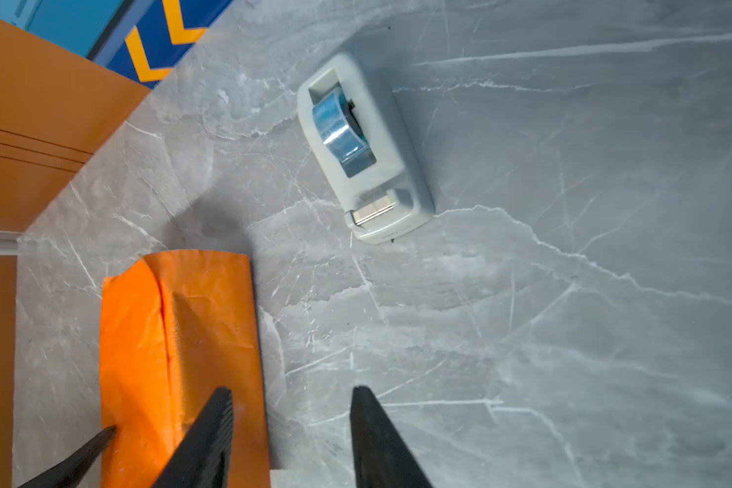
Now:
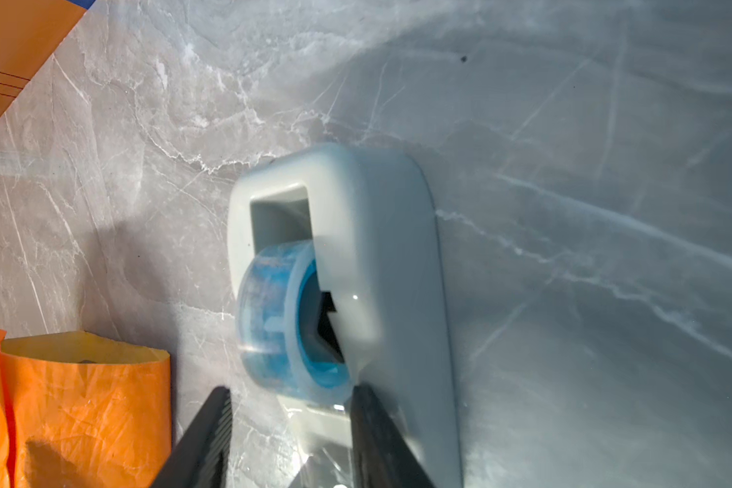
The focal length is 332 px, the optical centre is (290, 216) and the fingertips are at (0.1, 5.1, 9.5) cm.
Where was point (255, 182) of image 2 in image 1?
[308, 80]
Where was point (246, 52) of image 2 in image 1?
[280, 64]
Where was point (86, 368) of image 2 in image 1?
[203, 252]
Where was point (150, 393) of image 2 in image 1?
[241, 276]
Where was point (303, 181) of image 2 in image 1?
[332, 67]
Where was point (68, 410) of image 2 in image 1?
[195, 277]
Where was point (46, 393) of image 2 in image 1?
[180, 266]
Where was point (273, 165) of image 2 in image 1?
[316, 71]
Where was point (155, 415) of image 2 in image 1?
[245, 296]
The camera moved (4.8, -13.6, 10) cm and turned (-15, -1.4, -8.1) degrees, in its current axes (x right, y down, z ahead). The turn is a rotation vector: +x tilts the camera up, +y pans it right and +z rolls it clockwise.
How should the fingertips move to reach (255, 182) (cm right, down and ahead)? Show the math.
In image 1: (308, 80)
Lens distortion: small, but non-square pixels can throw off triangulation
Depth by eye ≈ 10.4 cm
Right of the camera = (x − centre x) × depth / focal length = (255 − 290) × 10.4 / 332 = -1.1 cm
Down from the camera = (y − centre y) × depth / focal length = (182 − 216) × 10.4 / 332 = -1.1 cm
Offset = (right, down, depth) − fingertips = (-1.1, -1.1, 10.4) − (0.1, 5.1, 9.5) = (-1.2, -6.2, 0.9) cm
Is that point where the fingertips would close? no
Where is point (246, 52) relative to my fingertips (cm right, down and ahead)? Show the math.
In image 1: (280, 64)
Lens distortion: small, but non-square pixels can throw off triangulation
Depth by eye ≈ 17.9 cm
Right of the camera ≈ -2.4 cm
Down from the camera ≈ -8.2 cm
Offset = (right, down, depth) − fingertips = (-2.4, -8.2, 17.9) − (0.1, 5.1, 9.5) = (-2.5, -13.3, 8.4) cm
Is that point where the fingertips would close? no
